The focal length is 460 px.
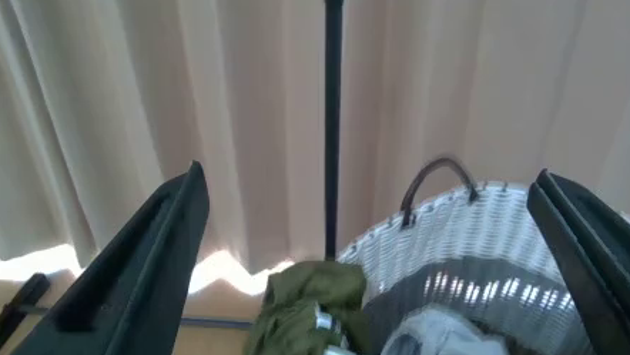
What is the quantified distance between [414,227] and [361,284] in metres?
0.196

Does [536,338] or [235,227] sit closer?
[536,338]

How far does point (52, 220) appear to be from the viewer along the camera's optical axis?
118.3 cm

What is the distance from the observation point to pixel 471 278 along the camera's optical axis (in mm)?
819

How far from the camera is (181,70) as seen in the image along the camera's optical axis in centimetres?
94.3

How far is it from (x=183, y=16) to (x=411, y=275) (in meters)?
0.612

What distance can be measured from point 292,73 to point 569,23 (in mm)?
507

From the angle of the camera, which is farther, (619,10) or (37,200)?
(37,200)

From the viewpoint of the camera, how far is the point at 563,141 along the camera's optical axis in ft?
3.026

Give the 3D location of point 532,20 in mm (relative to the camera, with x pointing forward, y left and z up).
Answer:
(807, -385, 277)

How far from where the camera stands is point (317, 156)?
985mm

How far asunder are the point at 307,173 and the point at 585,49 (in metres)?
0.589

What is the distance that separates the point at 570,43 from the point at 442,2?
9.80 inches

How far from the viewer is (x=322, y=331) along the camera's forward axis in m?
0.482

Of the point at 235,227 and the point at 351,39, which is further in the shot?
the point at 235,227

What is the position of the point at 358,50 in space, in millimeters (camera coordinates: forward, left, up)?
(841, -80, 228)

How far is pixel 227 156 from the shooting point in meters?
0.991

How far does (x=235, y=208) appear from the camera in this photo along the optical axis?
1068 millimetres

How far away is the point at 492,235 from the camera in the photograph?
0.770 metres

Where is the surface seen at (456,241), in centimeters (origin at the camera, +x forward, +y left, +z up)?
(76.5, -24.2, -10.9)

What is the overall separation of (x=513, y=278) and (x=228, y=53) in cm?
66.2
